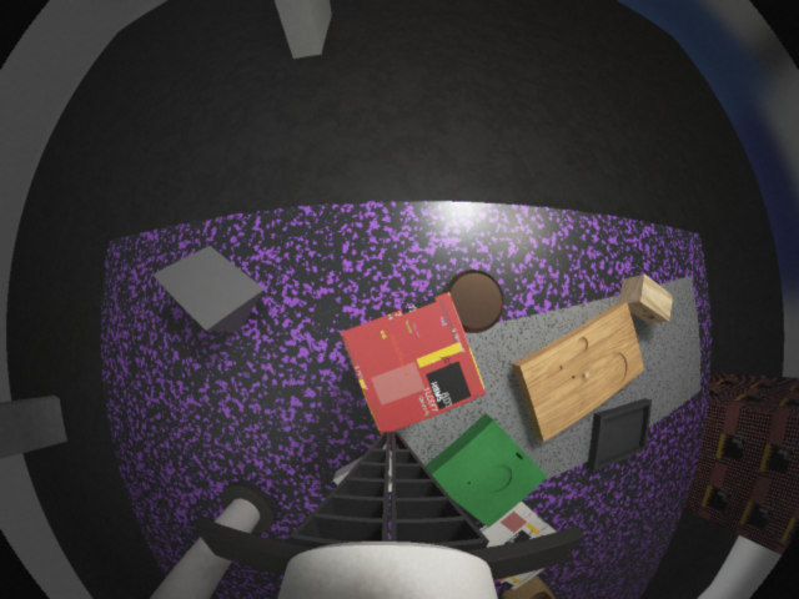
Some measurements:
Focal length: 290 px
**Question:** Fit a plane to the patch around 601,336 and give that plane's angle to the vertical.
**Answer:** approximately 90°

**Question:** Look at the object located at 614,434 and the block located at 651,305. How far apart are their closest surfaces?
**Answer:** approximately 133 millimeters

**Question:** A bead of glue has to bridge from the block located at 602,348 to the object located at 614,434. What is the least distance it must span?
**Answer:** approximately 24 millimeters

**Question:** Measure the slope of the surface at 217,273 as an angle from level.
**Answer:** approximately 49°

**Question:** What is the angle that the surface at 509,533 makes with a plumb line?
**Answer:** approximately 90°

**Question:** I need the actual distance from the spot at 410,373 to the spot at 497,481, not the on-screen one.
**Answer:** approximately 269 millimeters

